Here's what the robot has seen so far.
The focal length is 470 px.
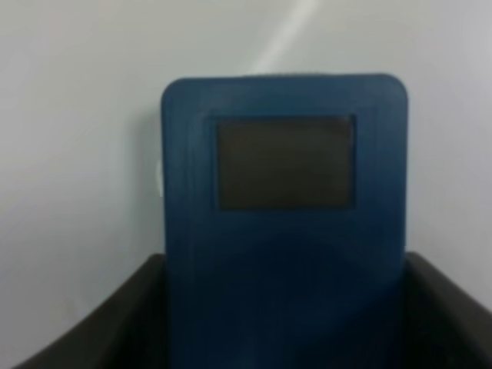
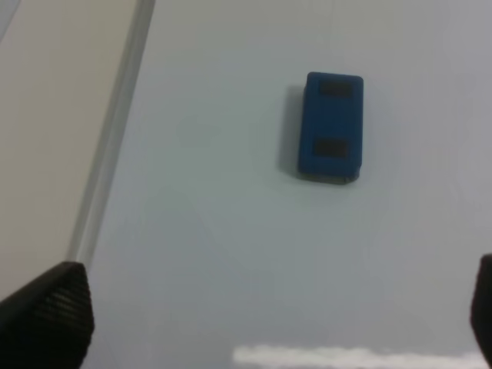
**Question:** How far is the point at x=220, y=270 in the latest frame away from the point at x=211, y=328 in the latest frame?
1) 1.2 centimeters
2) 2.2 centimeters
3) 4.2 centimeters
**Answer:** 3

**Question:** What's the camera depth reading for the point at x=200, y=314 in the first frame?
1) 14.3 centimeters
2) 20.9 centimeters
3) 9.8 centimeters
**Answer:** 3

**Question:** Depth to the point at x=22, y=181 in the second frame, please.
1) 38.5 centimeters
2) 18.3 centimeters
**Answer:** 1

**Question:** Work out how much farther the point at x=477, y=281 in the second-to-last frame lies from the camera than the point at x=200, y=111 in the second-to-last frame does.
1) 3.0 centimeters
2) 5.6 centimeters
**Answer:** 1

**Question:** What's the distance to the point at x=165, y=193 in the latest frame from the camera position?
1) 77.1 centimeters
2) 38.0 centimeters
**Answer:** 2

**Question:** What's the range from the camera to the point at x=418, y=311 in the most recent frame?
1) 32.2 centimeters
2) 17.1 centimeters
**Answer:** 1

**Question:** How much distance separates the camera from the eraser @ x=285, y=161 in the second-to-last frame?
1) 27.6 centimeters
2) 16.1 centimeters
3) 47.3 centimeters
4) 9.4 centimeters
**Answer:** 4

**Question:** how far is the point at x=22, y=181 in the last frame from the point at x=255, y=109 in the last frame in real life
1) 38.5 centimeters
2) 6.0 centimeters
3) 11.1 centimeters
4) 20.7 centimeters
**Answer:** 4

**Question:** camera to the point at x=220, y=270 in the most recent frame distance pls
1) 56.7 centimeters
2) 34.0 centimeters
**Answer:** 2

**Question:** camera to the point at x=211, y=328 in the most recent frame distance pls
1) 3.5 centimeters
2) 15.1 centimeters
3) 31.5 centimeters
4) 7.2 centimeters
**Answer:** 3

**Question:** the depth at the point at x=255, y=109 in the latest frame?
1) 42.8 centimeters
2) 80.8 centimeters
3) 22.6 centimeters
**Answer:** 1

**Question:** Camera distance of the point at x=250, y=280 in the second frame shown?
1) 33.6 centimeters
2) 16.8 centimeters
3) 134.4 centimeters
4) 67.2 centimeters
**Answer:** 1

